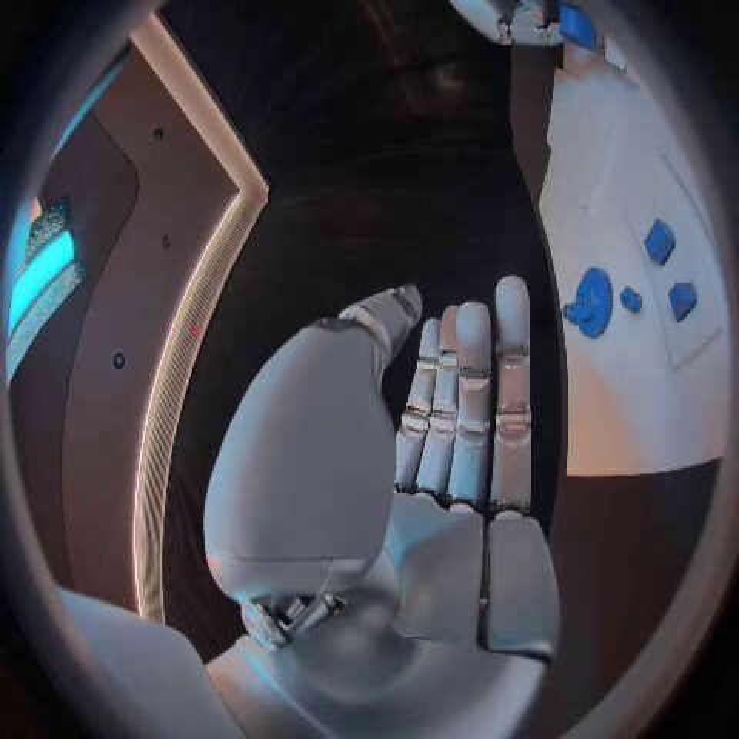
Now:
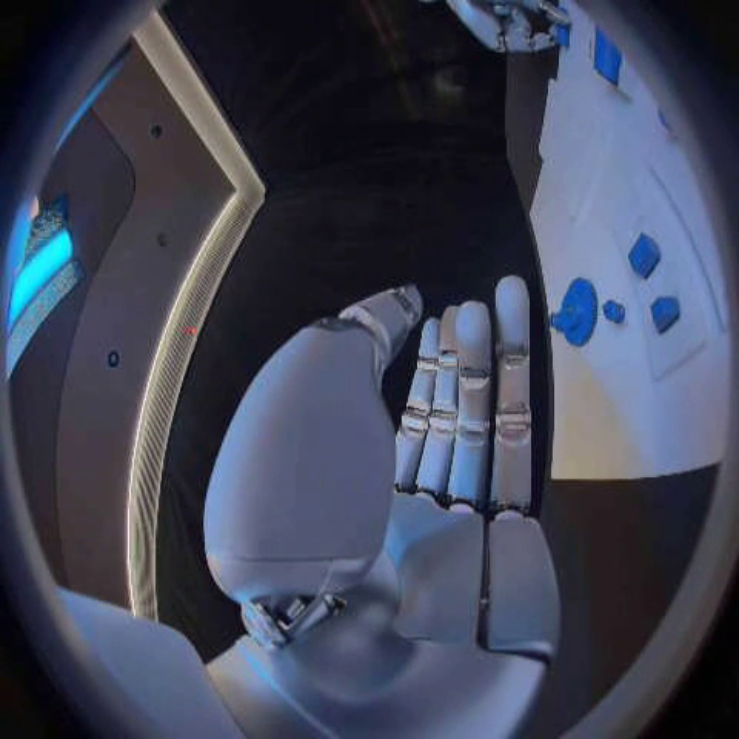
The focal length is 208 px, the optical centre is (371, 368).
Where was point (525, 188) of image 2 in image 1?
[533, 179]
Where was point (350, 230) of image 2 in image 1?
[354, 227]
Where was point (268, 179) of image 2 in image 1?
[271, 178]
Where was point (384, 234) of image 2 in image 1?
[388, 231]
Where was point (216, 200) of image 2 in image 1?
[219, 201]
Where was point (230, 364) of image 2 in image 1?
[234, 364]
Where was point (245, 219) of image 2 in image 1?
[249, 219]
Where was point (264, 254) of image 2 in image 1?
[268, 254]
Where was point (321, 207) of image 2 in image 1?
[324, 205]
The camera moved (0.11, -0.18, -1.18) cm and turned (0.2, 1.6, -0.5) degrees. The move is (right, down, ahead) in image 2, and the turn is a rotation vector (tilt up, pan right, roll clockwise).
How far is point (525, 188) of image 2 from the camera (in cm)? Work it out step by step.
Match in image 1: (533, 179)
Lens distortion: too large to triangulate
Depth by eye ≈ 28.7 cm
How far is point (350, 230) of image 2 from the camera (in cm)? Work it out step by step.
Match in image 1: (354, 227)
Lens distortion: too large to triangulate
Depth by eye ≈ 86.7 cm
